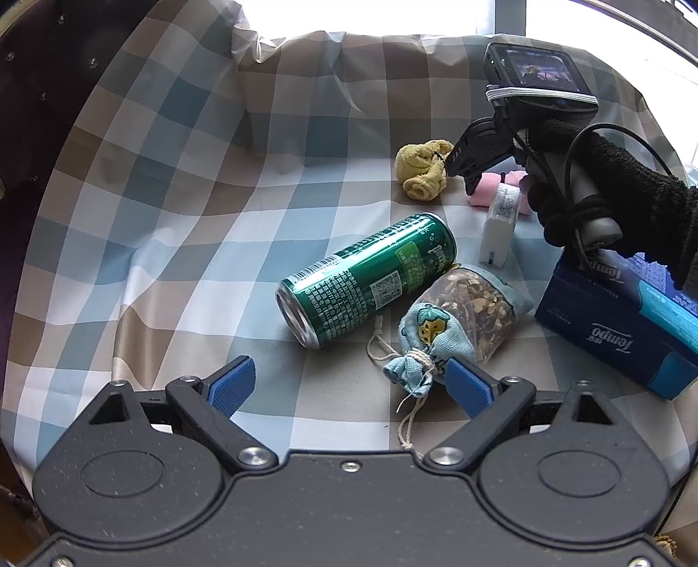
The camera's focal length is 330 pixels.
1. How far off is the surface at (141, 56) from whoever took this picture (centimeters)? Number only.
29.9
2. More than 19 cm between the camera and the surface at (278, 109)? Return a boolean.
true
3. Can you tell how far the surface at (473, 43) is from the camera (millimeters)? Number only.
374
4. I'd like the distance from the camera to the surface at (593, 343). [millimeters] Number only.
205
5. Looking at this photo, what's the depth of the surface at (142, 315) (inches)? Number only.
10.5
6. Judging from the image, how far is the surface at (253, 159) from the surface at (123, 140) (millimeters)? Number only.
206
